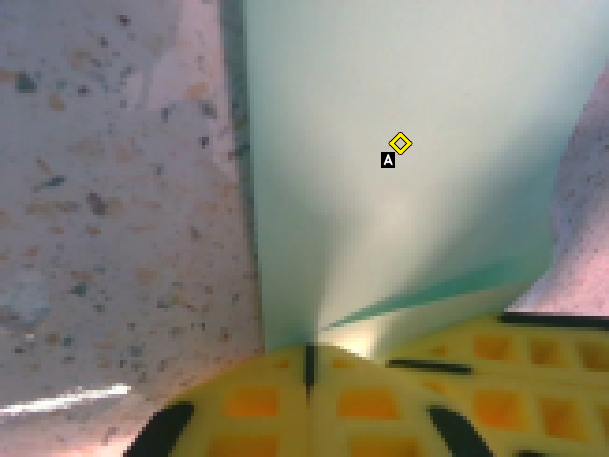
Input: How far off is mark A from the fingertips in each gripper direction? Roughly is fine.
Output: Travel 2 cm right, 5 cm up and 1 cm forward.
